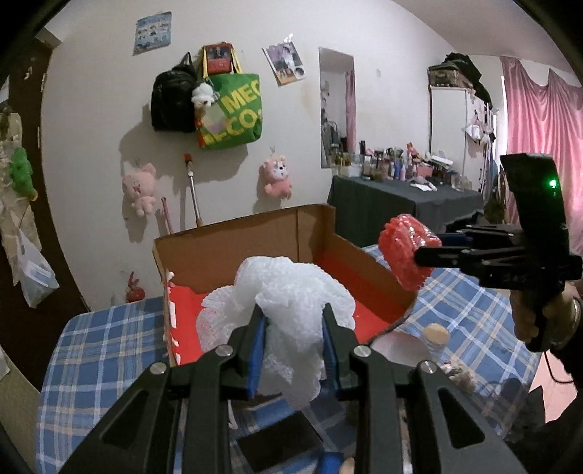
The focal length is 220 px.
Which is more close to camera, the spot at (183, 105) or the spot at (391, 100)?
The spot at (183, 105).
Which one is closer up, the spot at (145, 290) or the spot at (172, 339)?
The spot at (172, 339).
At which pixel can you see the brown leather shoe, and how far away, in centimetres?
Not in this picture.
